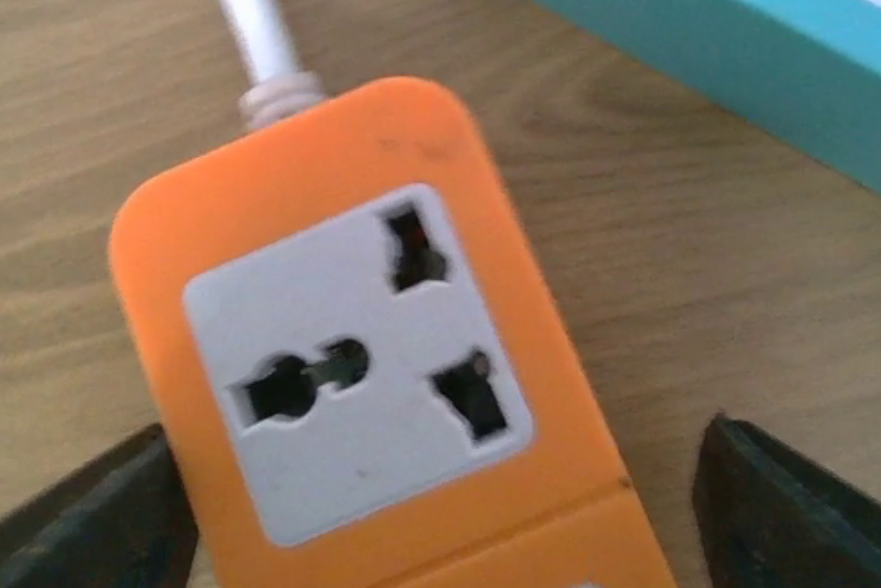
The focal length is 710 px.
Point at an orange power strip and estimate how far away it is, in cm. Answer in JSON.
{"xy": [530, 541], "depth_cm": 7.7}
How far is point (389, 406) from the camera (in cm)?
8.0
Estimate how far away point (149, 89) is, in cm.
12.3
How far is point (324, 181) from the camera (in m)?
0.084
